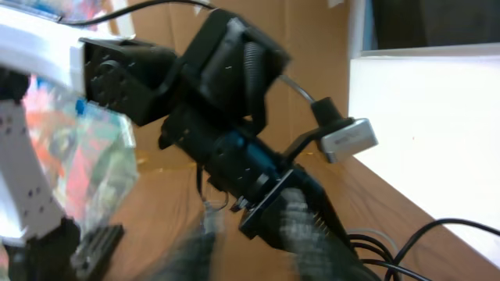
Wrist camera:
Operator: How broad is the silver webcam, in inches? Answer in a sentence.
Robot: The breadth of the silver webcam is about 0.9 in.
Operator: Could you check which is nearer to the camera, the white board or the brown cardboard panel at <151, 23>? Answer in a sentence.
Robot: In the comparison between the white board and the brown cardboard panel at <151, 23>, the closer to the camera is the white board.
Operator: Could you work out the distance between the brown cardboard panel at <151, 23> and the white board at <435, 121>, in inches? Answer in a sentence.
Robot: The white board at <435, 121> lies at a distance from the brown cardboard panel at <151, 23> of about 33.5 in.
